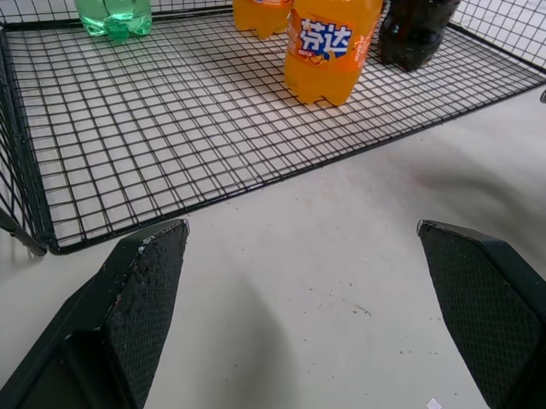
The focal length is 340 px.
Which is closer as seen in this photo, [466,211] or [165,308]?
[165,308]

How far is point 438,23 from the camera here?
11.75 inches

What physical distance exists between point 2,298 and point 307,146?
0.620 ft

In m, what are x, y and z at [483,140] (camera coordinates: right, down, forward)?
(0.171, -0.054, 0.270)

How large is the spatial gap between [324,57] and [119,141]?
15.4cm

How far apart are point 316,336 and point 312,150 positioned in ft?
0.437

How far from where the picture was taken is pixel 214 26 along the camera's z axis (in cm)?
35.6

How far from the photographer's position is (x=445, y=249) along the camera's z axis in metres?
0.087

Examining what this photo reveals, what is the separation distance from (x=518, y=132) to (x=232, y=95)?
244 millimetres

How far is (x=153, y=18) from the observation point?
34.8 centimetres

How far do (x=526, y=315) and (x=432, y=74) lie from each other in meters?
0.340

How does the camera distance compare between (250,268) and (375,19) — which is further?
(375,19)

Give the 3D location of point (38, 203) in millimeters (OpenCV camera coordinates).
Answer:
(-125, -2, 177)

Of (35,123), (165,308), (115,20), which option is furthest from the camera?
(115,20)

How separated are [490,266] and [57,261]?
0.170m

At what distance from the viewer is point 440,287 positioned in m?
0.091

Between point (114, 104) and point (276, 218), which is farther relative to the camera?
point (114, 104)

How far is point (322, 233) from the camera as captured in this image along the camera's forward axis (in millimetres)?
187

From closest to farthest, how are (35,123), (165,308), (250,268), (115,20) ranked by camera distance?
(165,308)
(250,268)
(35,123)
(115,20)

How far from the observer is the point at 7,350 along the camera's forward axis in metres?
0.128

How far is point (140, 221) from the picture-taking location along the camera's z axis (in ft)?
0.582

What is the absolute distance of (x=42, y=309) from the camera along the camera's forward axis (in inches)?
5.50

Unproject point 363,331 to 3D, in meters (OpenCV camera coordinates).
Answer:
(0.041, 0.057, 0.151)
